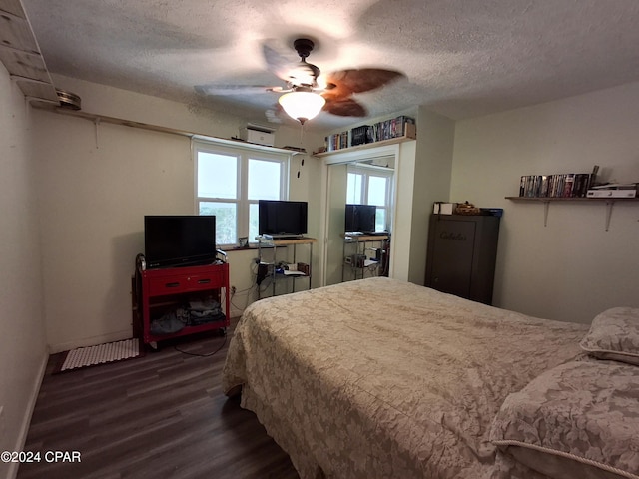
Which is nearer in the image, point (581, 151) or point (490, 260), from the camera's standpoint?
point (581, 151)

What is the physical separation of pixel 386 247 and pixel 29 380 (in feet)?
13.2

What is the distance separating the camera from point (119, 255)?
2.85 m

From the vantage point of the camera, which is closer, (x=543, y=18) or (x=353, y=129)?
(x=543, y=18)

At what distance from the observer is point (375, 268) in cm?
479

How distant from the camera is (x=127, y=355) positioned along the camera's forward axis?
8.56ft

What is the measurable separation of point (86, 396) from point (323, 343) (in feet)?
5.99

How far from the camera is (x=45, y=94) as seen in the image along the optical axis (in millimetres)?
2133

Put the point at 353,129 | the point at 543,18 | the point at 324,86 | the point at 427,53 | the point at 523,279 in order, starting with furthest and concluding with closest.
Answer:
the point at 353,129, the point at 523,279, the point at 324,86, the point at 427,53, the point at 543,18

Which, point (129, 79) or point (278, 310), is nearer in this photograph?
point (278, 310)

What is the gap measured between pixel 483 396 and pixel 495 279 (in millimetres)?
2303

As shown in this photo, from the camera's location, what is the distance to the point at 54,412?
188cm

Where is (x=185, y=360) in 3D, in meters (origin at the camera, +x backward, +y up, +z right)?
(-2.56, -1.05, -1.17)

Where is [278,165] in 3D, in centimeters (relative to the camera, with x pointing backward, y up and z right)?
(-393, 99, -55)

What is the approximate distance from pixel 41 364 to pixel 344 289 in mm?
2423

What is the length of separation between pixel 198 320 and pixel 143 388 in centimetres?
78

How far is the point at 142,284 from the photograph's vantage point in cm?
263

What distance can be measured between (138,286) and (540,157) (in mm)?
3966

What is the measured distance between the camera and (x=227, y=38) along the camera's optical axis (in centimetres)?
180

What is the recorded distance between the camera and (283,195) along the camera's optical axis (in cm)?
396

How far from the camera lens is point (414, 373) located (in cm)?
123

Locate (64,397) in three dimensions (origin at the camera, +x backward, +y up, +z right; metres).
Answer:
(-2.03, -1.09, -1.75)

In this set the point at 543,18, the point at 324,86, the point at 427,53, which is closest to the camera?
the point at 543,18
